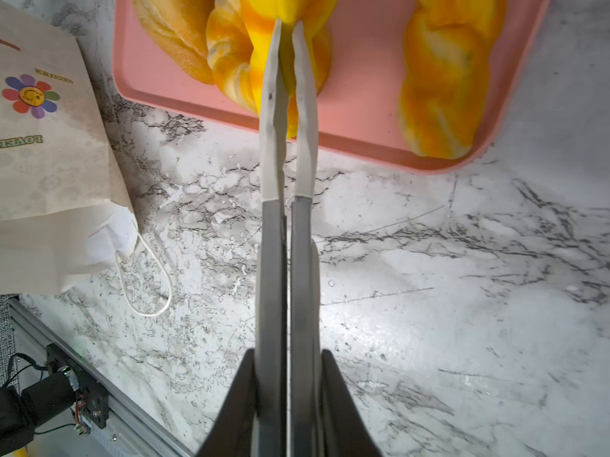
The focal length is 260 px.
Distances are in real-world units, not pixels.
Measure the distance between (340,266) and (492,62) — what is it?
6.18 inches

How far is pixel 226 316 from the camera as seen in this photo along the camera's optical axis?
0.910ft

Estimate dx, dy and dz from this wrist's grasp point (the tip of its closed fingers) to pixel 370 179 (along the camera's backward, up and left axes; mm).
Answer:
(-98, 82, -54)

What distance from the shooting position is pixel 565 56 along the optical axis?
5.59 inches

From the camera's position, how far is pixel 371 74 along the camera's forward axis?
0.18 meters

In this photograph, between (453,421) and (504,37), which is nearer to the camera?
(504,37)

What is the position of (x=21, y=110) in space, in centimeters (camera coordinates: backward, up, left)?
(-24.4, 11.3, 29.1)

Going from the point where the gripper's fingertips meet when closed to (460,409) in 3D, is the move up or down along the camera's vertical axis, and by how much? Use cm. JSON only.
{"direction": "down", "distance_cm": 7.3}

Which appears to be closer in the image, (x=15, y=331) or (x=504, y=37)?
(x=504, y=37)

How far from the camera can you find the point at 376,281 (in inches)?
7.99

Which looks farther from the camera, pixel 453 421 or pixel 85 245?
pixel 85 245

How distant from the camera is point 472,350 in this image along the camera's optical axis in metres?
0.18

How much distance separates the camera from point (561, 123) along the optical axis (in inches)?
5.80

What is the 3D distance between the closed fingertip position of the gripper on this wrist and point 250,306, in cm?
17.5

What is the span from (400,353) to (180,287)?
9.68 inches

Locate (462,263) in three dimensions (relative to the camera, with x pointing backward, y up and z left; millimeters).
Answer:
(-177, -22, -105)

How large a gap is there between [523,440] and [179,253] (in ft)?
1.08

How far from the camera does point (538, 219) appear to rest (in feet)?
0.52

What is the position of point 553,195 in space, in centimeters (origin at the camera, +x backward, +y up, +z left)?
(-15.3, 1.8, -14.2)

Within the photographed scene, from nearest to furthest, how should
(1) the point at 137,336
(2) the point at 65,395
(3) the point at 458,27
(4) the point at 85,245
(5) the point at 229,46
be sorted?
(3) the point at 458,27
(5) the point at 229,46
(1) the point at 137,336
(4) the point at 85,245
(2) the point at 65,395

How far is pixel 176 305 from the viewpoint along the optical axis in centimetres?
31.1

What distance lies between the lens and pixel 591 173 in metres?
0.15

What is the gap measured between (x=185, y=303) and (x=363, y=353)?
0.21 metres

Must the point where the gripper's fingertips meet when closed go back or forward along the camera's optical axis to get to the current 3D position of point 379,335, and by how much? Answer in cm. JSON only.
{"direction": "forward", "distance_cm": 11.3}

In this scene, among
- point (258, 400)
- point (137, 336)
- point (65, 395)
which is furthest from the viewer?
point (65, 395)

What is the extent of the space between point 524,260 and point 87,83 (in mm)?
474

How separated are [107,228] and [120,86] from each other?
0.604ft
